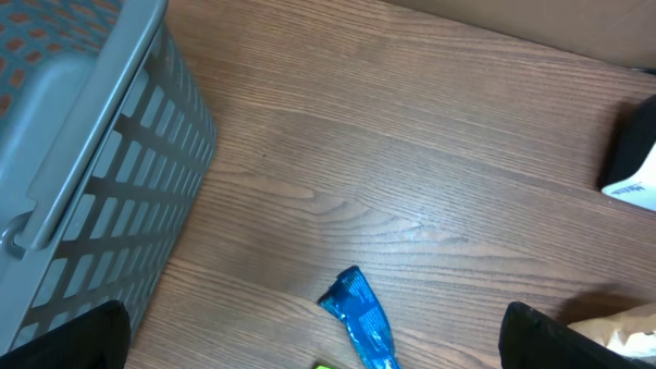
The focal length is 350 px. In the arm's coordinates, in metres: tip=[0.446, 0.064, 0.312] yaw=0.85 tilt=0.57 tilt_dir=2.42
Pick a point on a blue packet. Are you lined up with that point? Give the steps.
Blue packet: pixel (349, 300)
Where the gripper would land: (306, 258)
Gap right in the image ≈ 0.047 m
Gap up in the image ≈ -0.043 m
Image right, in the arm's axes = (cos(yaw), sin(yaw)) = (cos(0.85), sin(0.85)) = (0.660, 0.751)
Image up, in the arm's axes = (-sin(yaw), cos(yaw)) = (-0.751, 0.660)
Move = gap right × image right + gap up × image up = 0.047 × (0.660, 0.751) + (-0.043) × (-0.751, 0.660) = (0.063, 0.007) m
New position = tip + move = (0.446, 0.064) + (0.063, 0.007) = (0.509, 0.071) m
Distance to move = √(0.063² + 0.007²) = 0.063 m
Lined up (within 0.02 m)? 0.063 ≥ 0.02, so no
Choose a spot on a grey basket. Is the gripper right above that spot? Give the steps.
Grey basket: pixel (88, 131)
Where the gripper would land: (306, 258)
Gap right in the image ≈ -0.089 m
Gap up in the image ≈ 0.065 m
Image right, in the arm's axes = (cos(yaw), sin(yaw)) = (cos(0.85), sin(0.85)) = (0.660, 0.751)
Image up, in the arm's axes = (-sin(yaw), cos(yaw)) = (-0.751, 0.660)
Move = gap right × image right + gap up × image up = -0.089 × (0.660, 0.751) + 0.065 × (-0.751, 0.660) = (-0.108, -0.024) m
New position = tip + move = (0.446, 0.064) + (-0.108, -0.024) = (0.338, 0.040) m
Distance to move = √((-0.108)² + (-0.024)²) = 0.111 m
Lined up (within 0.02 m)? 0.111 ≥ 0.02, so no
